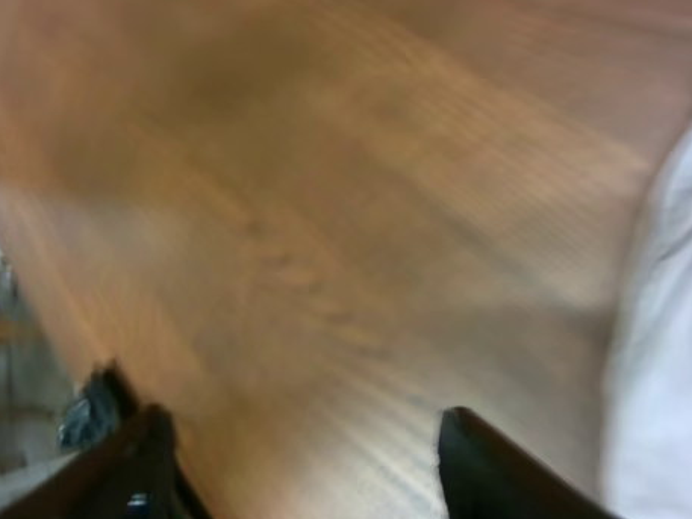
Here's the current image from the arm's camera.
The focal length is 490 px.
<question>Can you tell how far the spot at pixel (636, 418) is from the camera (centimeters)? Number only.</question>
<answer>24.6</answer>
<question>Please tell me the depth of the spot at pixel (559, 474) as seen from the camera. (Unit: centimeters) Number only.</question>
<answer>26.1</answer>
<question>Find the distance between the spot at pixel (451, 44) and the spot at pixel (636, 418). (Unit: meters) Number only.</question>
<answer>0.220</answer>
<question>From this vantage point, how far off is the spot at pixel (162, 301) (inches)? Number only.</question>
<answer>16.1</answer>
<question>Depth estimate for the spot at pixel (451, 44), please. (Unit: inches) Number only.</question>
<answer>11.4</answer>
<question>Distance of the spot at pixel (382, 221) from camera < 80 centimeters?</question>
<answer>yes</answer>
